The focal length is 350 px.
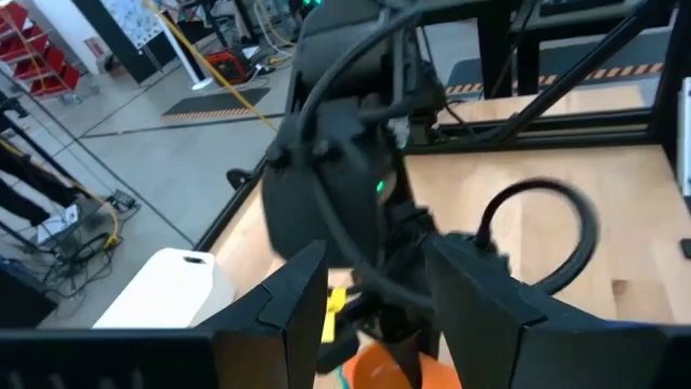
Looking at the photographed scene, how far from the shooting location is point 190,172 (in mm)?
2915

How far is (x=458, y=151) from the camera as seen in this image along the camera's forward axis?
2.158 feet

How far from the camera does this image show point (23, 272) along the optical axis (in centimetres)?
210.6

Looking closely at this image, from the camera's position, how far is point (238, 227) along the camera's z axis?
2.307 feet

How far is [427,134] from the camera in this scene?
26.62 inches

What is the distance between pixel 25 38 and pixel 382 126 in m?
5.88

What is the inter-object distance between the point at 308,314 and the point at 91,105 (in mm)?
6286

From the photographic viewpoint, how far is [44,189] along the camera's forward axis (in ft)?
8.40

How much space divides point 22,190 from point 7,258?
0.62 m

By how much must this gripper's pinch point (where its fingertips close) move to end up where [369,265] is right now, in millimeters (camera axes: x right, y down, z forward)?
(0, 13, 56)

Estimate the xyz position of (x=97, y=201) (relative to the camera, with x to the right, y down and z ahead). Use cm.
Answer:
(-202.0, 3.1, 278.7)

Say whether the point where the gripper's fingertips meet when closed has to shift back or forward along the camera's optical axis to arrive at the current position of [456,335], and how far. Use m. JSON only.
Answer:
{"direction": "back", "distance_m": 0.024}

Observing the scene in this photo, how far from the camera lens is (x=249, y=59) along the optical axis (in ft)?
13.71

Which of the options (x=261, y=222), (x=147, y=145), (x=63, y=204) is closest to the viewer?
(x=261, y=222)

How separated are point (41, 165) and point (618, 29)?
3.43 meters

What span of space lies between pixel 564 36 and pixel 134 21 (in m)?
5.36

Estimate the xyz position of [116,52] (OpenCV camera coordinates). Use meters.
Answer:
(-3.141, -1.960, 4.670)

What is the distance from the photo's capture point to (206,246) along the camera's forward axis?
2.217 ft

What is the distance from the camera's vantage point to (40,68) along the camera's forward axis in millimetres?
4351

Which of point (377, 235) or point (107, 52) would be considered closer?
point (377, 235)

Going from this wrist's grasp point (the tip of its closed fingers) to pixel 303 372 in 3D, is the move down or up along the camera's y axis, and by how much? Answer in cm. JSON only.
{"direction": "down", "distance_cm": 1.8}

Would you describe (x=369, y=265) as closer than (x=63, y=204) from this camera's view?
Yes

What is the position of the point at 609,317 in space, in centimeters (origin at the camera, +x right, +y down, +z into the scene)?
(28.0, 12.8, 37.1)

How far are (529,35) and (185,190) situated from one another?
2.55m

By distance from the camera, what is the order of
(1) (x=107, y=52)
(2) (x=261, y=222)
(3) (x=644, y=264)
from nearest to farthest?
(3) (x=644, y=264)
(2) (x=261, y=222)
(1) (x=107, y=52)

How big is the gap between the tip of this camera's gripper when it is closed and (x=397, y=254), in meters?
0.12
